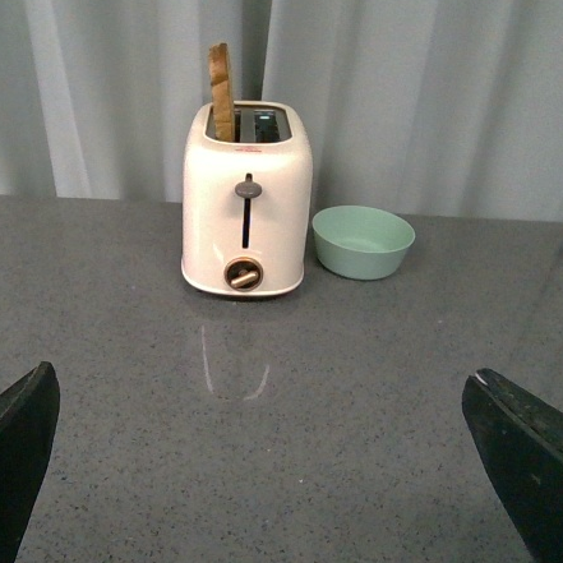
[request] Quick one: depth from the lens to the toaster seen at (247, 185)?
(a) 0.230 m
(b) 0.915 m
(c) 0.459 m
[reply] c
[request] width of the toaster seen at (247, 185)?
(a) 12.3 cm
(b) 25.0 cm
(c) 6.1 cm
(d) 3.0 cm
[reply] a
